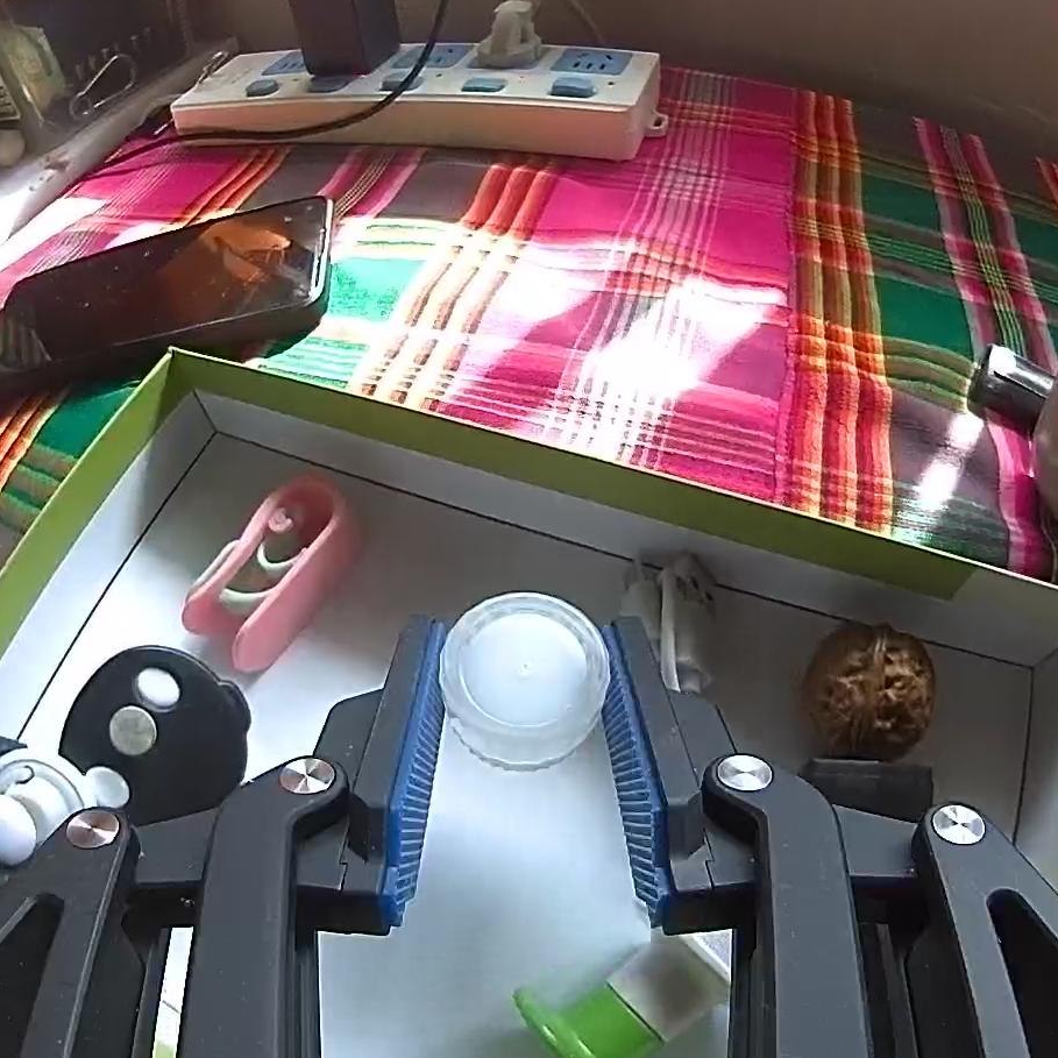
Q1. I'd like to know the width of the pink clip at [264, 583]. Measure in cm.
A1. Somewhere near 2.5cm.

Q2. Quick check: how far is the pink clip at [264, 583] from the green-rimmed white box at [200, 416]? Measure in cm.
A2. About 6.5cm, straight-line.

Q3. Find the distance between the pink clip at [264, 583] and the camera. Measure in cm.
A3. Its depth is about 15.8cm.

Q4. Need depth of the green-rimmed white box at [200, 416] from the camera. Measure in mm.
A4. Somewhere near 195mm.

